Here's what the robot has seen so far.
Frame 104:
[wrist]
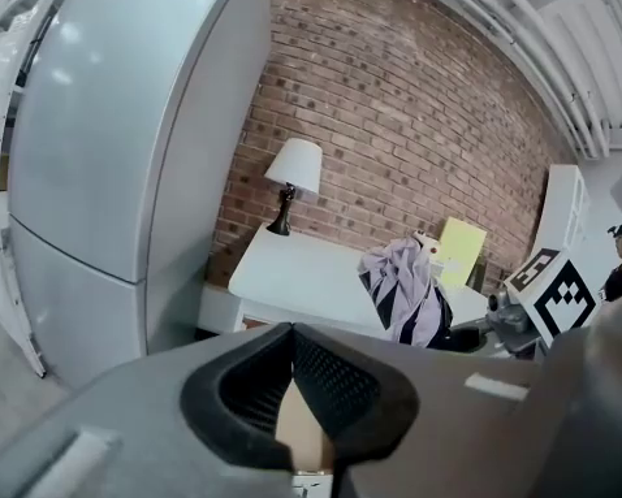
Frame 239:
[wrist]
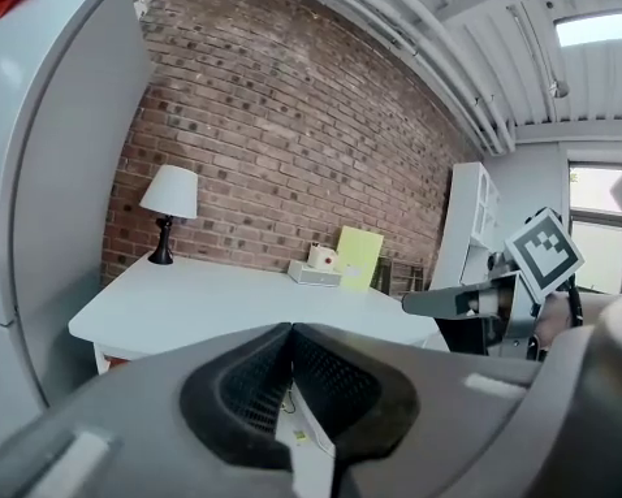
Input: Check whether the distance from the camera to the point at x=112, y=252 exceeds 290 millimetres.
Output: Yes
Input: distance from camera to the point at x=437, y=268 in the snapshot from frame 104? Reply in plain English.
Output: The distance between the lens and the point at x=437, y=268 in the snapshot from frame 104 is 912 millimetres.
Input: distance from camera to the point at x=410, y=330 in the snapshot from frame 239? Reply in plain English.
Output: The depth at the point at x=410, y=330 in the snapshot from frame 239 is 709 millimetres.
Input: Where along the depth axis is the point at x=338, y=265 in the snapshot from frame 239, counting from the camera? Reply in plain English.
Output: Relative to the camera, the point at x=338, y=265 in the snapshot from frame 239 sits at a depth of 1096 millimetres.
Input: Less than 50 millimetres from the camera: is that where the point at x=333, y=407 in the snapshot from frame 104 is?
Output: No
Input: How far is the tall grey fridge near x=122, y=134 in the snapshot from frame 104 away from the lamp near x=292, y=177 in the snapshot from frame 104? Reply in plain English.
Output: A straight line from the tall grey fridge near x=122, y=134 in the snapshot from frame 104 to the lamp near x=292, y=177 in the snapshot from frame 104 would be 501 millimetres long.
